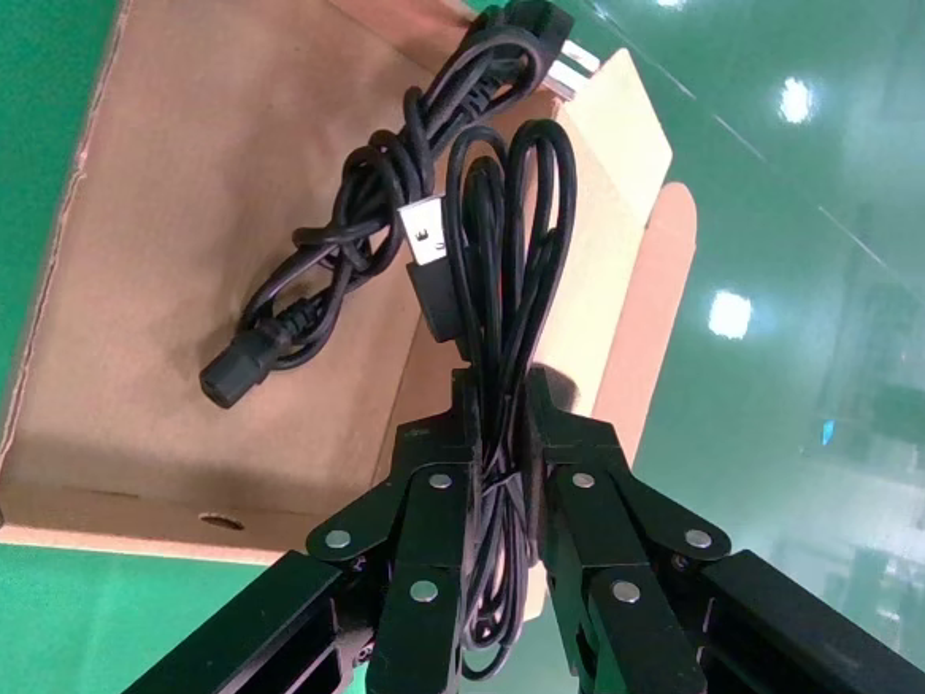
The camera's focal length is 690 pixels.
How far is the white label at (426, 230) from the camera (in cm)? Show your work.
Physical size ≈ 1.2 cm
Endpoints: (418, 200), (435, 259)
Size in pixels = √((435 - 418)² + (259 - 200)²) = 61 px
Depth = focal length · physical size / size in pixels = 690 · 1.2 / 61 = 13.6 cm
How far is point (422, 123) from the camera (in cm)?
28.2
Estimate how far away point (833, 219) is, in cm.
65.6
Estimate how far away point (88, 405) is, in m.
0.275
